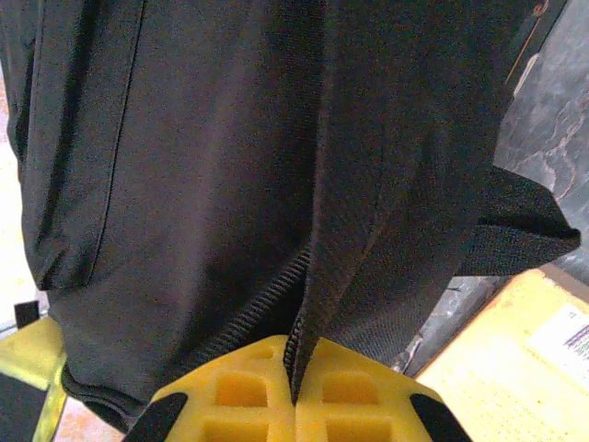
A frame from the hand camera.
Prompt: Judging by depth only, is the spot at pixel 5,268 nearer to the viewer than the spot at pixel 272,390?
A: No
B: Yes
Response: A

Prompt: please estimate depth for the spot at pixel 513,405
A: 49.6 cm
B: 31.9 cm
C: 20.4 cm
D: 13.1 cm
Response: C

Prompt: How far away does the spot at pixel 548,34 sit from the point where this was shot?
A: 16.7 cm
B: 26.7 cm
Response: A

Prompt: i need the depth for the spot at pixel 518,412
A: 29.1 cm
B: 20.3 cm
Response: B

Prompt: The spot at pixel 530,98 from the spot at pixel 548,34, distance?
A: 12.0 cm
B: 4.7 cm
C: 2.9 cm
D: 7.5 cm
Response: C

